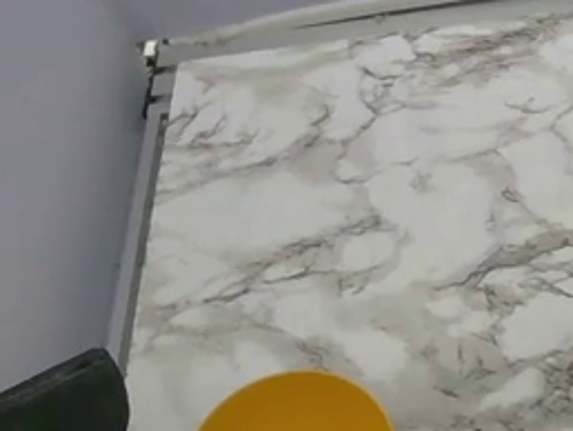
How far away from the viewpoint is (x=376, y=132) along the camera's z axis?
61.0cm

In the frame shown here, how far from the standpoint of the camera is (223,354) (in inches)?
21.80

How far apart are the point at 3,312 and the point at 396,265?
23.6cm

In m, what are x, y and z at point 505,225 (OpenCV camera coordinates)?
(0.138, 0.006, 0.539)

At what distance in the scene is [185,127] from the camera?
667 mm

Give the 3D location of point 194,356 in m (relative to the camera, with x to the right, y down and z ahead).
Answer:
(-0.057, 0.089, 0.559)

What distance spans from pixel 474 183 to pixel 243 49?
236mm

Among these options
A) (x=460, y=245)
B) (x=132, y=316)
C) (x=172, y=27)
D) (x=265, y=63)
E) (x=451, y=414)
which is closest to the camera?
(x=451, y=414)

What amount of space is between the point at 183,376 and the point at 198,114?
0.21 metres

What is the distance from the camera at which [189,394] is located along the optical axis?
1.790ft

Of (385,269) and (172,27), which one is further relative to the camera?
(172,27)

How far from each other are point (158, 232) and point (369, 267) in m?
0.16

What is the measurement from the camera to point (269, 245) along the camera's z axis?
1.926 ft

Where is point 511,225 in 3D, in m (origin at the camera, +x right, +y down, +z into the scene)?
(0.142, 0.006, 0.538)

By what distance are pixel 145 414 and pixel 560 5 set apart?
0.41m

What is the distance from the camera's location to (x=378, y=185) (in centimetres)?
58.6

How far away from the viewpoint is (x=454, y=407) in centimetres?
48.7

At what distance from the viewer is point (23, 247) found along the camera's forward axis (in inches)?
22.17

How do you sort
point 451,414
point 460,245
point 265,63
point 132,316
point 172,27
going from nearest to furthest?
1. point 451,414
2. point 460,245
3. point 132,316
4. point 265,63
5. point 172,27

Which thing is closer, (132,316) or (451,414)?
(451,414)

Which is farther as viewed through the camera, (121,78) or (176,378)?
(121,78)

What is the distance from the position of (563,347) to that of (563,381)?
21 mm

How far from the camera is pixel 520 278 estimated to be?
0.52 m
